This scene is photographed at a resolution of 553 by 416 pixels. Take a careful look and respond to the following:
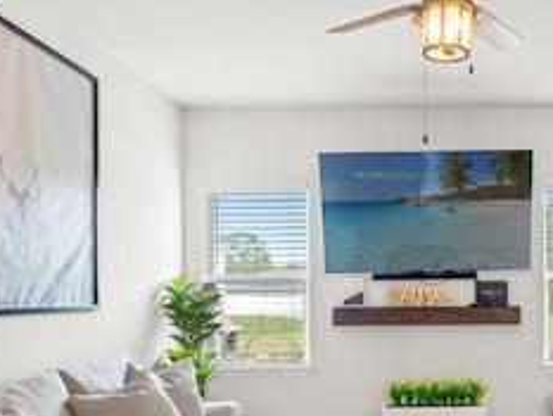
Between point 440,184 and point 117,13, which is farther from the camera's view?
point 440,184

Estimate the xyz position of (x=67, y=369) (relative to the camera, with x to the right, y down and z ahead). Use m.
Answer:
(-0.99, 0.83, 3.63)

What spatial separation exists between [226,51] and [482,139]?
7.03 feet

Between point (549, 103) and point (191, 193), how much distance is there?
3010 mm

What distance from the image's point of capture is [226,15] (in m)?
3.84

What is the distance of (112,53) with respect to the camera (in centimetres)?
463

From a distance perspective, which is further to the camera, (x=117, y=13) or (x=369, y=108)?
(x=369, y=108)

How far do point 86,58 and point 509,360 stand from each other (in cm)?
363

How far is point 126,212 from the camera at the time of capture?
480cm

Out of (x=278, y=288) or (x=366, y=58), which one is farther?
(x=278, y=288)

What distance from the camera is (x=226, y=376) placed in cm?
560

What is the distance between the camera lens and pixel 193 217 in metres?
5.81

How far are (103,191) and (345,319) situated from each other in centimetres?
200

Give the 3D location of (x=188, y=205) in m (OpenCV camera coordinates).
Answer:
(-0.65, 0.00, 5.82)

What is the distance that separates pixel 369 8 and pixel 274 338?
3.00 meters

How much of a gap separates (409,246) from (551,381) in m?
1.60

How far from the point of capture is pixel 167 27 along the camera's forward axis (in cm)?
409

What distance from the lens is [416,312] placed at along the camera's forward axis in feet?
16.8

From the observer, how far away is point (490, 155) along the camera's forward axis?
17.1 ft

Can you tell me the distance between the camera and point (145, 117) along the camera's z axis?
5169mm

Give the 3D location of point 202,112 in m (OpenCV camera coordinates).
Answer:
(-0.53, -0.75, 5.86)
